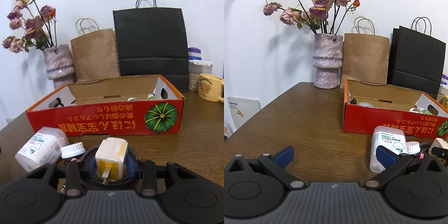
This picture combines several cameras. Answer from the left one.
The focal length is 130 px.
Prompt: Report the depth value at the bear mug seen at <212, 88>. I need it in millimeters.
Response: 309

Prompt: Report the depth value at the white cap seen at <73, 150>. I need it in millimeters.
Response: 186

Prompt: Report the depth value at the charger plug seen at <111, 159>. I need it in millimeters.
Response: 124

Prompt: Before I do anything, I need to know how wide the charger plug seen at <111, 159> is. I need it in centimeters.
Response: 3.0

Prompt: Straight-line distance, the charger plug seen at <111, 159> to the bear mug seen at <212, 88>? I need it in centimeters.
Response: 40.8

